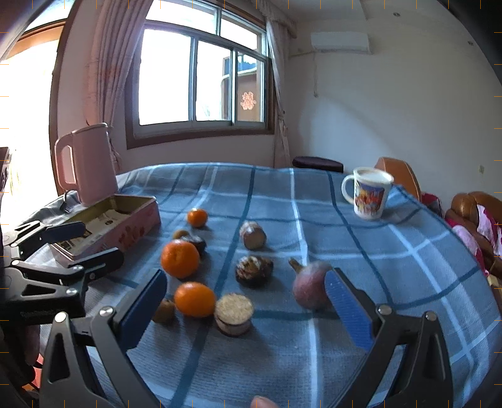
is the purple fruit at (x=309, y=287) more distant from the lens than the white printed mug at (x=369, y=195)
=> Nope.
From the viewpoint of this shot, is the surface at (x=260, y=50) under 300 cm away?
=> Yep.
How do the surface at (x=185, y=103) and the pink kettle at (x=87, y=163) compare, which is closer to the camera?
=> The pink kettle at (x=87, y=163).
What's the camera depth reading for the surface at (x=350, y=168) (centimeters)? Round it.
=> 219 cm.
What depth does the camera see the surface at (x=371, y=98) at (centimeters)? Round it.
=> 163 cm.
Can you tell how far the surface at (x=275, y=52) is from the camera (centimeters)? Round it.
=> 170 cm.
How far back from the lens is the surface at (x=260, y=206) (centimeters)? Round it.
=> 41 cm.
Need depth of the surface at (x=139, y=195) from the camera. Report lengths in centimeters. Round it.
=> 47 cm.
